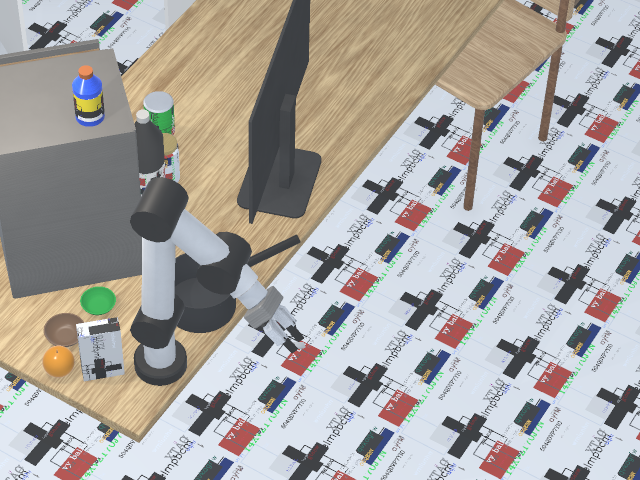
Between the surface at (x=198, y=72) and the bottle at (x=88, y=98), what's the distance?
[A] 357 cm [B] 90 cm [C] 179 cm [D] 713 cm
B

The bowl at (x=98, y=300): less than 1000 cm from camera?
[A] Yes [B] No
A

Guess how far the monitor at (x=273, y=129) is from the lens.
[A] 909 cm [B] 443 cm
B

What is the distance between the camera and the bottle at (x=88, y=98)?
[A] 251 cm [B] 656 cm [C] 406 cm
C

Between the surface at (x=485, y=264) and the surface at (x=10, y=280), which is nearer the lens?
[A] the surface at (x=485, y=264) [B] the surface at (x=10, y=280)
B

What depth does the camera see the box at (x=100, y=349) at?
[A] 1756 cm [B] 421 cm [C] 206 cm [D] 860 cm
B

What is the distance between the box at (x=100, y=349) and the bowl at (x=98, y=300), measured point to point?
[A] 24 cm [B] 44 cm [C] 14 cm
A

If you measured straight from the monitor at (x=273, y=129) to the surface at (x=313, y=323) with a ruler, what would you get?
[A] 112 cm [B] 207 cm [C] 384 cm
A

